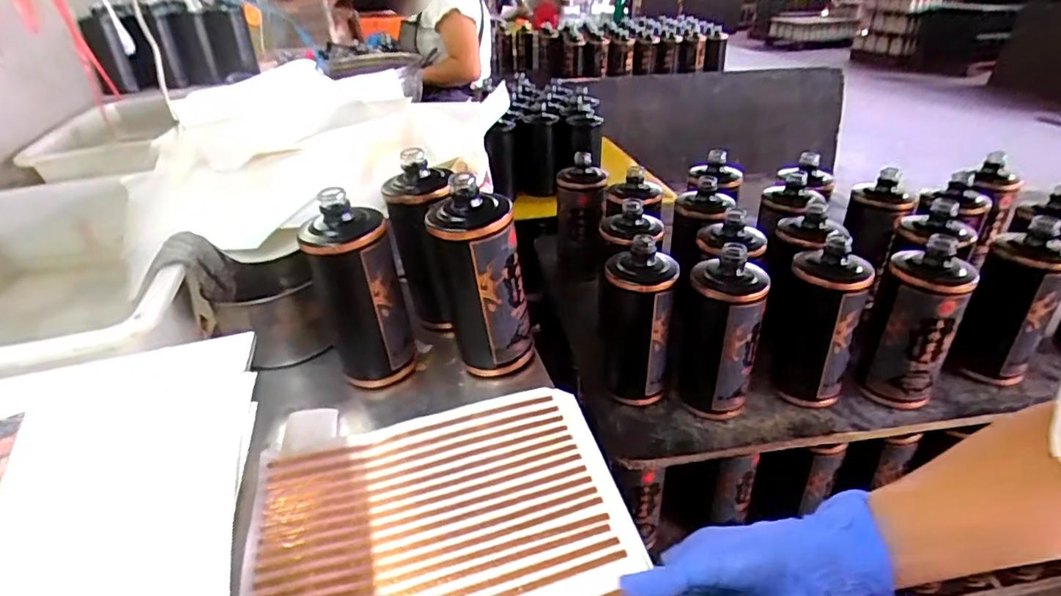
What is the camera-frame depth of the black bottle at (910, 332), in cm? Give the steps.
Edge pixels: (948, 236), (878, 403)
Real size parallel to the image plane ≈ 20.0 cm
Size in pixels = √((948 - 878)² + (403 - 236)²) = 181 px
Focal length ≈ 580 px
Depth = focal length · real size / size in pixels = 580 · 20.0 / 181 = 64.1 cm
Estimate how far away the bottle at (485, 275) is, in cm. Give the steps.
Edge pixels: (462, 172), (493, 378)
Real size parallel to the image plane ≈ 19.9 cm
Size in pixels = √((493 - 462)² + (378 - 172)²) = 208 px
Depth = focal length · real size / size in pixels = 580 · 19.9 / 208 = 55.5 cm
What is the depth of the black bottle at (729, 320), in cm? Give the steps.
Edge pixels: (737, 243), (702, 417)
Real size parallel to the image plane ≈ 19.5 cm
Size in pixels = √((737 - 702)² + (417 - 243)²) = 177 px
Depth = focal length · real size / size in pixels = 580 · 19.5 / 177 = 63.9 cm
